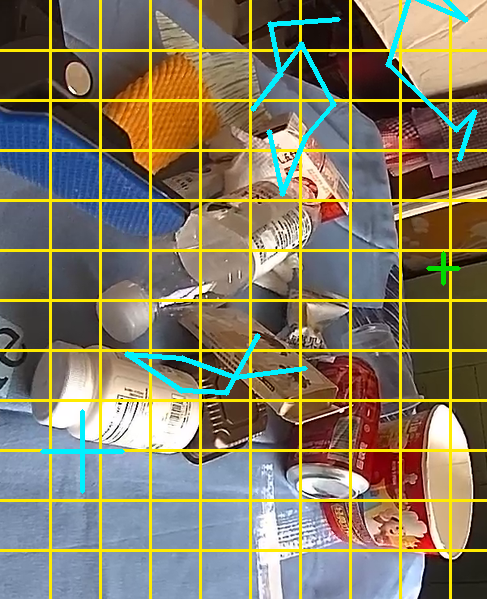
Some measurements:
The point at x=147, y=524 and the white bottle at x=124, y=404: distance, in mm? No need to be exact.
I'd say 95 mm.
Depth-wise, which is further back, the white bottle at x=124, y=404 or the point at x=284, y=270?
I'd go with the point at x=284, y=270.
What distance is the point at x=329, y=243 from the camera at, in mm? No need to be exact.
Approximately 543 mm.
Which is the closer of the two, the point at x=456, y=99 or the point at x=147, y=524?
The point at x=147, y=524 is closer.
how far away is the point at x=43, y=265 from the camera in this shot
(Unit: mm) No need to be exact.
260 mm, roughly.
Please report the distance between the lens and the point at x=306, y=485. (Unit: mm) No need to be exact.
Its depth is about 367 mm.
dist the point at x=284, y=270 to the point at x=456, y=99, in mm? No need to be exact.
Best guess: 1295 mm.
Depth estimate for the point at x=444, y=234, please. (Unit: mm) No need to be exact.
Roughly 1659 mm.
